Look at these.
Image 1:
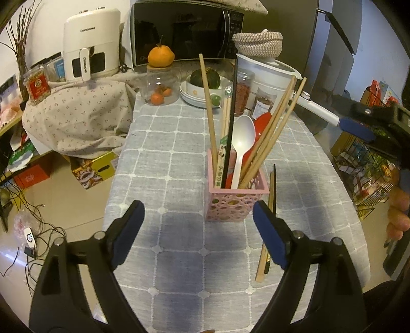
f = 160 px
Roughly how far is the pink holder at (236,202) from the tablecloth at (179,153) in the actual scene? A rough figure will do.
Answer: The tablecloth at (179,153) lies at a distance from the pink holder at (236,202) of about 188 mm.
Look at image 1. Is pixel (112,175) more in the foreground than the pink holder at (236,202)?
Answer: No.
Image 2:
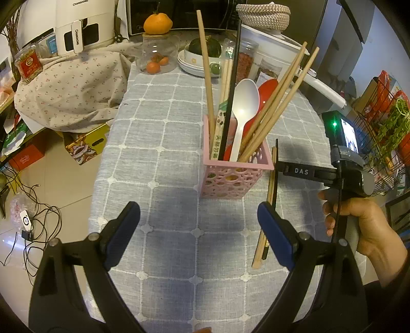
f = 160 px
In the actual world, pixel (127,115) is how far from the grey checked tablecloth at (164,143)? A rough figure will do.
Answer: As the crow flies, pixel (127,115) to the grey checked tablecloth at (164,143) is 118 mm.
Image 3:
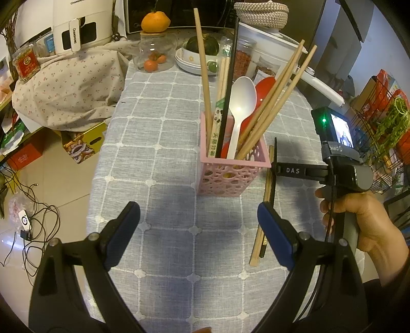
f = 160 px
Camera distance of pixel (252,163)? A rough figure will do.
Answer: In camera coordinates, pixel (252,163) has a depth of 156 mm.
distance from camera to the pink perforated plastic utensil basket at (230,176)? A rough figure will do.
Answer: The pink perforated plastic utensil basket at (230,176) lies at roughly 181 mm from the camera.
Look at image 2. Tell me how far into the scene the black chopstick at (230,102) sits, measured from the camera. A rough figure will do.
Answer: The black chopstick at (230,102) lies at roughly 176 mm from the camera.
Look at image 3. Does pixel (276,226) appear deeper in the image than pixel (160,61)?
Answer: No.
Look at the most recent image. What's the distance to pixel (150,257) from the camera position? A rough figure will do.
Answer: Measured from the camera, pixel (150,257) is 177 mm away.
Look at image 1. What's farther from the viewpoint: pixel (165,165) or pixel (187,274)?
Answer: Of pixel (165,165) and pixel (187,274), the camera is farther from pixel (165,165).
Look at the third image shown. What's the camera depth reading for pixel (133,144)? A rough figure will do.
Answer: Pixel (133,144) sits 268 mm from the camera.
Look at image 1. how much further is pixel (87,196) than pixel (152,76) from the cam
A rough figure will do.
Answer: The difference in camera distance, pixel (87,196) minus pixel (152,76), is 140 mm.
